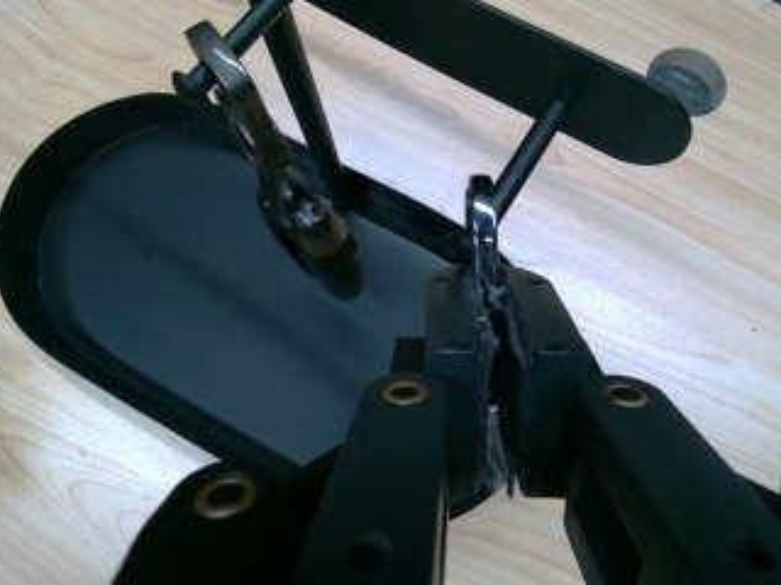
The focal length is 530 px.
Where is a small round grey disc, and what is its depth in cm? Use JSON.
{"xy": [687, 76], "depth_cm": 33.5}
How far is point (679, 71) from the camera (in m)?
0.34
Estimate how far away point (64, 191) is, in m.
0.30
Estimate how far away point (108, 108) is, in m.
0.29
